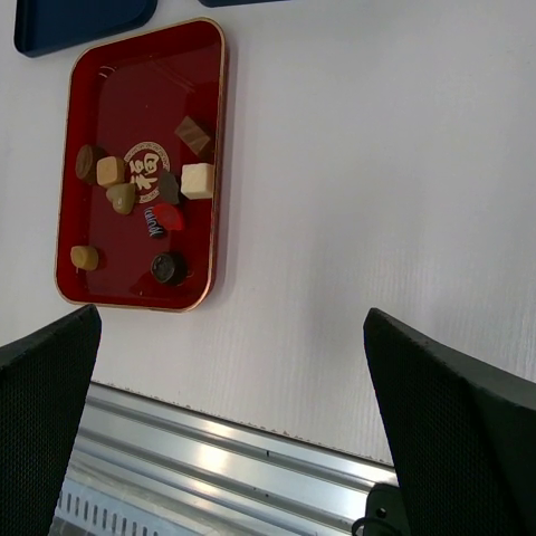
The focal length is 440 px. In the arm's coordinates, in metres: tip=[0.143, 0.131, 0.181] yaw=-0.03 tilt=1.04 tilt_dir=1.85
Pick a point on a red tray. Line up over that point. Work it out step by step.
Red tray: pixel (136, 86)
Where the gripper would land: (348, 315)
Offset right in the picture: about -0.188 m
Offset up in the picture: about 0.206 m
Picture right, in the arm's axes = (cos(yaw), sin(yaw)) = (cos(-0.03), sin(-0.03)) = (1.000, -0.030)
Picture up, in the arm's axes = (-sin(yaw), cos(yaw)) = (0.030, 1.000)
Move = offset right * picture right + offset up * picture up = -0.188 * (1.000, -0.030) + 0.206 * (0.030, 1.000) = (-0.182, 0.212) m
Goal = tip + move = (0.143, 0.131) + (-0.182, 0.212) = (-0.039, 0.343) m
Length of the move = sqrt((-0.182)^2 + 0.212^2) = 0.279 m
Already lined up (within 0.02 m)? 0.279 >= 0.02, so no
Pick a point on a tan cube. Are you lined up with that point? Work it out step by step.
Tan cube: pixel (111, 166)
Where the gripper would land: (348, 315)
Offset right in the picture: about -0.206 m
Offset up in the picture: about 0.130 m
Picture right, in the arm's axes = (cos(yaw), sin(yaw)) = (cos(-0.03), sin(-0.03)) = (1.000, -0.030)
Picture up, in the arm's axes = (-sin(yaw), cos(yaw)) = (0.030, 1.000)
Move = offset right * picture right + offset up * picture up = -0.206 * (1.000, -0.030) + 0.130 * (0.030, 1.000) = (-0.202, 0.136) m
Goal = tip + move = (0.143, 0.131) + (-0.202, 0.136) = (-0.059, 0.267) m
Length of the move = sqrt((-0.202)^2 + 0.136^2) = 0.244 m
Lined up (within 0.02 m)? 0.244 >= 0.02, so no
